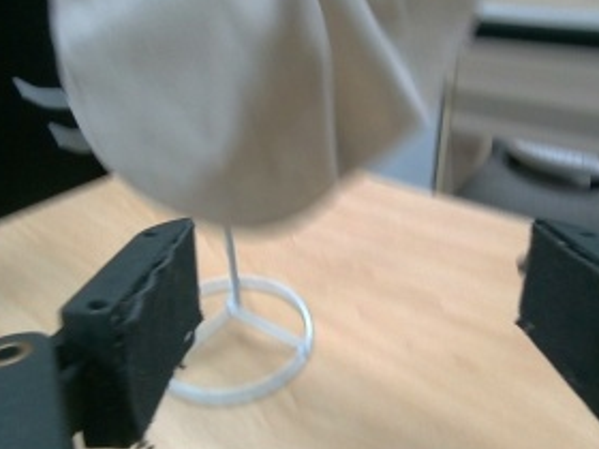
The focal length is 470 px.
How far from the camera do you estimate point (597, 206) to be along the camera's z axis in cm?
161.3

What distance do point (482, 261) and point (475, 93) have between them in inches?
41.73

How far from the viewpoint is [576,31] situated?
3.708 ft

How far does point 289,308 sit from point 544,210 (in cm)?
149.0

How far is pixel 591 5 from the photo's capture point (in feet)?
3.63

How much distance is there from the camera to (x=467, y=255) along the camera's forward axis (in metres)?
0.47

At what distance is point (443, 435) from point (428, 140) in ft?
4.25

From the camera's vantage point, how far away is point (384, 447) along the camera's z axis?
303mm

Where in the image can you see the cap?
(232, 78)

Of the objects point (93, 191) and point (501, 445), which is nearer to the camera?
point (501, 445)

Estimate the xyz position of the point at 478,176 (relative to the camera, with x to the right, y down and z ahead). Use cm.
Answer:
(73.2, -19.7, 186.7)

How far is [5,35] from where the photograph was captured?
1115mm

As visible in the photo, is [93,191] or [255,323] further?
[93,191]

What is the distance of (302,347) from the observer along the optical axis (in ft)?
1.23

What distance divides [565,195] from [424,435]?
5.506 feet

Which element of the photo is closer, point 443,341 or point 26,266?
point 443,341

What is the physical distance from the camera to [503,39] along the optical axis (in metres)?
1.24

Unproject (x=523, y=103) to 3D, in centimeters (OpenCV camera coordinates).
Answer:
(64.4, -34.8, 129.9)
